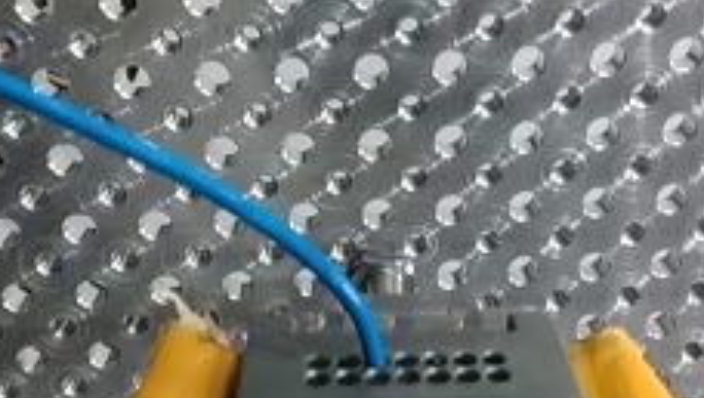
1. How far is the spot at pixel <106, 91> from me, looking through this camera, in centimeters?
Somewhere near 23.8 cm.
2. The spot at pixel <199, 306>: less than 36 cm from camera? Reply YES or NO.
YES
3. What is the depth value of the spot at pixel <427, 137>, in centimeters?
Looks like 24.3 cm.
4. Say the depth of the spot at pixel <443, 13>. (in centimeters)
Its depth is about 23.1 cm.
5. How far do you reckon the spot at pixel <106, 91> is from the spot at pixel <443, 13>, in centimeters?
8.7 cm or so.
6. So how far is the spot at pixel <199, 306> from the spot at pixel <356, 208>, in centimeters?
Straight line: 5.4 cm.
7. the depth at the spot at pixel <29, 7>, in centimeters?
The spot at pixel <29, 7> sits about 23.2 cm away.
